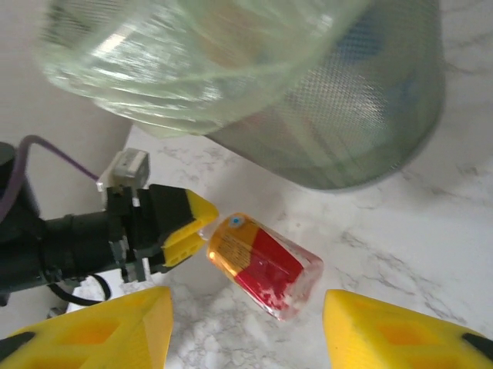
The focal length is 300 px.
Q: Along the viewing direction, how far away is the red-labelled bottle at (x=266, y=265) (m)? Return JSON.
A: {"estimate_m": 0.243}
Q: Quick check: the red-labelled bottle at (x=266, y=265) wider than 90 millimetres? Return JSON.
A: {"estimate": false}
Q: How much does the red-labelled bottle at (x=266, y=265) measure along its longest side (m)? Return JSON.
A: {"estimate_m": 0.118}
